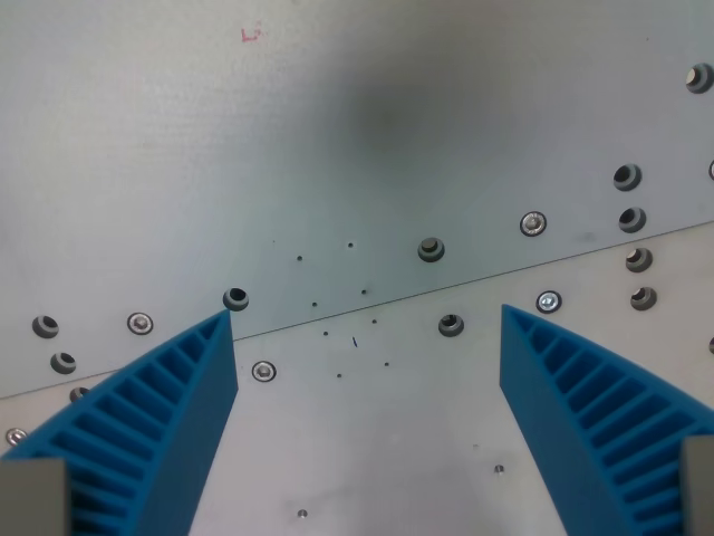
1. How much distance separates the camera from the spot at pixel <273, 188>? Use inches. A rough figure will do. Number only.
17
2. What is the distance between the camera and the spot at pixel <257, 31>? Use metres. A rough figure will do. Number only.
0.40
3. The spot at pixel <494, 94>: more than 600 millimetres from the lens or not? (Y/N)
N.
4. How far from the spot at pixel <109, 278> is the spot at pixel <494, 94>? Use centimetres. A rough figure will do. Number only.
28
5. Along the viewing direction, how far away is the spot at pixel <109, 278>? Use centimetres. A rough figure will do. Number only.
47
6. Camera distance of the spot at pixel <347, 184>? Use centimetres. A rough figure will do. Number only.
44
